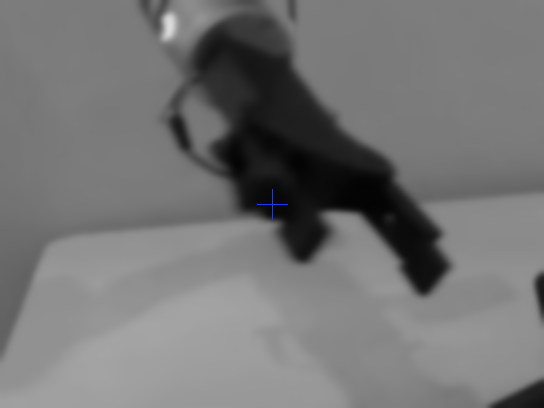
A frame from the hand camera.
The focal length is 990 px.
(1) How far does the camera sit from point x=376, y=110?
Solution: That's 32.7 in.
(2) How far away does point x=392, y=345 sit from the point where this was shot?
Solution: Its depth is about 23.4 in.
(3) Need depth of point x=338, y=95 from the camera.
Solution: Somewhere near 32.3 in.
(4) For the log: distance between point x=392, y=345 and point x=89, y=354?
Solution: My estimate is 7.2 in.
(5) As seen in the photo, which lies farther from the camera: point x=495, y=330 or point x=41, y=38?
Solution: Point x=41, y=38.
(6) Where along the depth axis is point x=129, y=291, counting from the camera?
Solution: It's roughly 26.9 in from the lens.
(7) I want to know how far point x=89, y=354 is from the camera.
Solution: Close to 23.4 in.
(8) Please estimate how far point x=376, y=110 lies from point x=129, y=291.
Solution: 10.8 in or so.
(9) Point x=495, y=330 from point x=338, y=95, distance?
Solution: About 11.1 in, straight-line.
